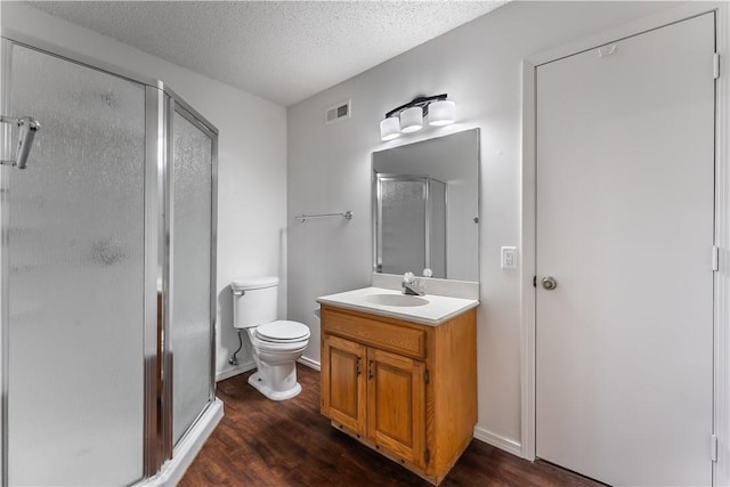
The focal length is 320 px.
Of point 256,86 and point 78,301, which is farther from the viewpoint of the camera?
point 256,86

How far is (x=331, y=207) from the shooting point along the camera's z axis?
2711 mm

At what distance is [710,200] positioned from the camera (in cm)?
126

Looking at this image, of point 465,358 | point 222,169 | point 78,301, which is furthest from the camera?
point 222,169

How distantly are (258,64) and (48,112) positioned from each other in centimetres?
148

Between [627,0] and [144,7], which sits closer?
[627,0]

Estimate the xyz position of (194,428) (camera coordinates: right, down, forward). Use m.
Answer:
(-0.98, 1.06, 1.83)

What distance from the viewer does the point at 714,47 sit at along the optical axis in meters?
1.25

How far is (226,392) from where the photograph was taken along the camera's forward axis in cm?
243

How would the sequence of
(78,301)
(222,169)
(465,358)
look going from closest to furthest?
(78,301), (465,358), (222,169)

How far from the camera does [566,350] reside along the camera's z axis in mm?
1598

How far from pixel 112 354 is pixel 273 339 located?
0.97 metres

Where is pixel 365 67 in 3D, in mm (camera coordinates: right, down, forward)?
(4, -1325, 2408)

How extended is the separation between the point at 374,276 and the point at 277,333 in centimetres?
81

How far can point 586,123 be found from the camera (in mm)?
1533

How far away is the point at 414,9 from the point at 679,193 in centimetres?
157

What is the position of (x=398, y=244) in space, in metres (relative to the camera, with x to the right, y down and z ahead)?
(0.24, 0.01, 2.27)

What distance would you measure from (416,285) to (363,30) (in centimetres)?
164

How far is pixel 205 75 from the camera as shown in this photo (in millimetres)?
2555

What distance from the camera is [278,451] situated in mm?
1755

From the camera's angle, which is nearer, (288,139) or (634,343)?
(634,343)

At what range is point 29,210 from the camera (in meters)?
1.19

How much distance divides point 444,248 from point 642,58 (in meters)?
1.27
